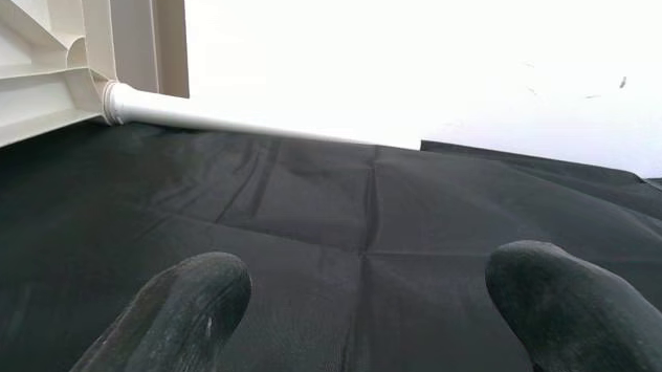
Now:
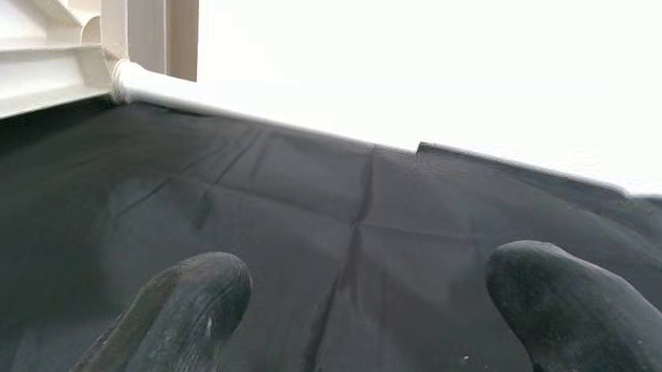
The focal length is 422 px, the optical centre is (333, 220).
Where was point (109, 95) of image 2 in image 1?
[101, 118]
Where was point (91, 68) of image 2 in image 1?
[80, 92]
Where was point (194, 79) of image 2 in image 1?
[187, 95]
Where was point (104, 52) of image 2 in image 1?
[91, 75]
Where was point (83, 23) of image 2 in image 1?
[67, 46]
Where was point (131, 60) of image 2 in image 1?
[120, 80]
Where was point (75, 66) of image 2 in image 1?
[64, 91]
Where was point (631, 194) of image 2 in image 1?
[643, 177]
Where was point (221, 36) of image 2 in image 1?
[211, 48]
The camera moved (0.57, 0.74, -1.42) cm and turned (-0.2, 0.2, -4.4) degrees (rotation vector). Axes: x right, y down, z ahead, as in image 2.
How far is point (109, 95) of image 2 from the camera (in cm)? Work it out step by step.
Match in image 1: (101, 118)
Lens distortion: small
With the camera's turn undone = (101, 118) rotated by (0.2, -0.2, 4.4) degrees = (107, 99)
Parallax in y = 99 - 95 = 4 px, too small to triangulate
Depth ~ 47.8 cm
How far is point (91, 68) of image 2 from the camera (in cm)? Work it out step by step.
Match in image 1: (80, 92)
Lens distortion: small
With the camera's turn undone = (80, 92) rotated by (0.2, -0.2, 4.4) degrees = (88, 71)
Parallax in x = 88 - 91 = -3 px, too small to triangulate
Depth ~ 43.7 cm
